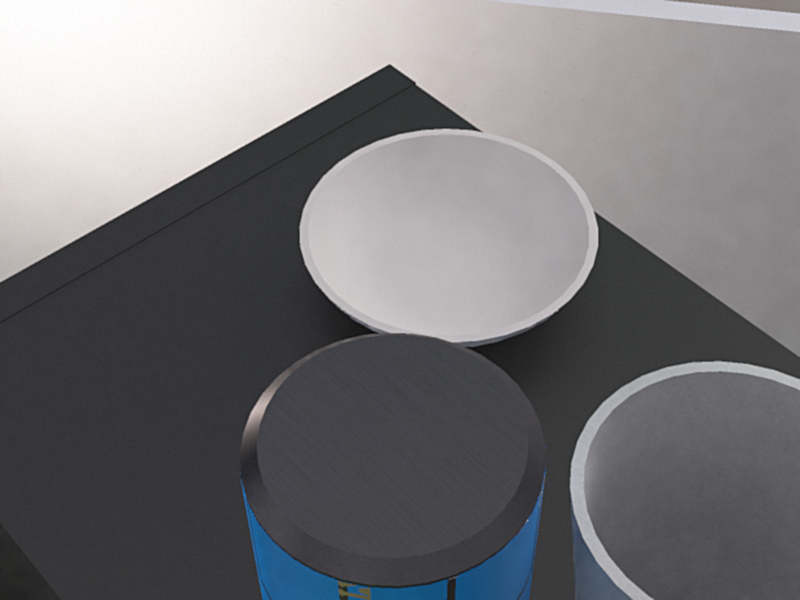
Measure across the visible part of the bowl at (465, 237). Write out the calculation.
Actual span ~ 10.4 cm
Edge pixels: (303, 211), (594, 259)
Span in pixels = sqrt((594 - 303)**2 + (259 - 211)**2) = 295 px
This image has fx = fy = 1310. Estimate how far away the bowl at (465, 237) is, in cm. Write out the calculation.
Depth = focal length * actual span / span in pixels = 1310 * 10.4 / 295 = 46.2 cm
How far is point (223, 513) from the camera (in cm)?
41.0
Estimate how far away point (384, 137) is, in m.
0.526
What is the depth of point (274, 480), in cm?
27.2
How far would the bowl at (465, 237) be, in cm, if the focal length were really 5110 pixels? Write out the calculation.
Depth = focal length * actual span / span in pixels = 5110 * 10.4 / 295 = 180.1 cm
